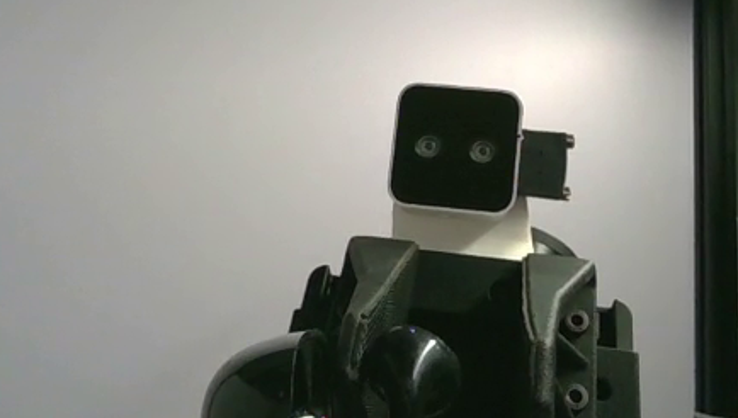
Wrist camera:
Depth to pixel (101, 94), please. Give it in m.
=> 0.696 m.
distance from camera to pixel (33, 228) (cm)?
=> 67.6 cm.
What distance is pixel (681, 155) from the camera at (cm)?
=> 73.6 cm.
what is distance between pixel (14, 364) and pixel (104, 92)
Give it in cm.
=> 24.9 cm.
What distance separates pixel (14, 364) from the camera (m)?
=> 0.660 m.
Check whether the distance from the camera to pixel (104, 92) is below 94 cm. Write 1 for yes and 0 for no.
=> 1
